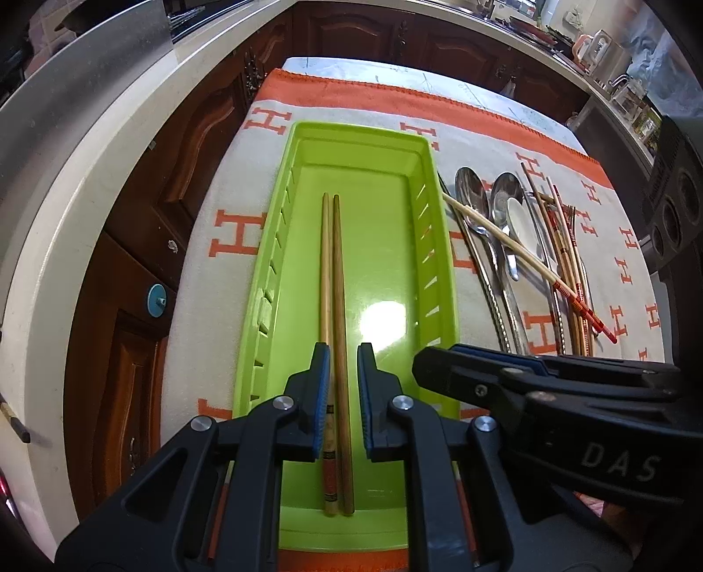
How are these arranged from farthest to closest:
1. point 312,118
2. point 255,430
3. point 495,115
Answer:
point 495,115, point 312,118, point 255,430

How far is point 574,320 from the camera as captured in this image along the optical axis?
0.19m

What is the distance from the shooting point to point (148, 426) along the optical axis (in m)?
0.20

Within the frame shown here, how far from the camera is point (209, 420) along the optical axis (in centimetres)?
6.6

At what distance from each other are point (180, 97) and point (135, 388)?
0.30 meters

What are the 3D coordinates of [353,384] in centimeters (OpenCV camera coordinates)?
(0.5, 7.1, 16.8)

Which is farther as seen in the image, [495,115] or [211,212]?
[495,115]

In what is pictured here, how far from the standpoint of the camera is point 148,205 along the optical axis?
0.21 metres

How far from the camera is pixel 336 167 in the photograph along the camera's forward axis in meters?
0.24

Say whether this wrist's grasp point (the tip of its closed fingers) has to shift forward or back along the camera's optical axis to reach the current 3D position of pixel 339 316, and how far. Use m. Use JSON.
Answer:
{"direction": "forward", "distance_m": 0.052}

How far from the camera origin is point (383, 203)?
227 millimetres

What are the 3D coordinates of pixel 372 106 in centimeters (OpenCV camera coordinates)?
(3.5, -21.4, 29.3)

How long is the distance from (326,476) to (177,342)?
0.14 m

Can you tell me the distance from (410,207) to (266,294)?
0.471ft

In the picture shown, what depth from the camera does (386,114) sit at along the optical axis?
288 millimetres

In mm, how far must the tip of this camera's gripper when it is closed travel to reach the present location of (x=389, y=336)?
61

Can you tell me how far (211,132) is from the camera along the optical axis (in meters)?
0.32

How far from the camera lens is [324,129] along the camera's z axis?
206mm

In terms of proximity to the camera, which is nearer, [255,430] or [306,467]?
[255,430]

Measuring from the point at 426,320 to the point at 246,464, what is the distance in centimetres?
15.0

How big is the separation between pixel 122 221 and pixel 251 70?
0.40 m

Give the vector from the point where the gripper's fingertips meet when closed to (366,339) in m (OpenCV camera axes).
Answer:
(0.015, 0.008, 0.050)

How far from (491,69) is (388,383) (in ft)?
3.35

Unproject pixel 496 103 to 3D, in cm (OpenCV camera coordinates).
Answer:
(28.5, -32.5, 37.2)

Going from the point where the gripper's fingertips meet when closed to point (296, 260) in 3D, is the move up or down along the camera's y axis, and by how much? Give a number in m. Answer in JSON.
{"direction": "up", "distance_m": 0.047}

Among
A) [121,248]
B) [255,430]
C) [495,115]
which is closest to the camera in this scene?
[255,430]

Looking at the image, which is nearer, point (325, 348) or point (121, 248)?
point (325, 348)
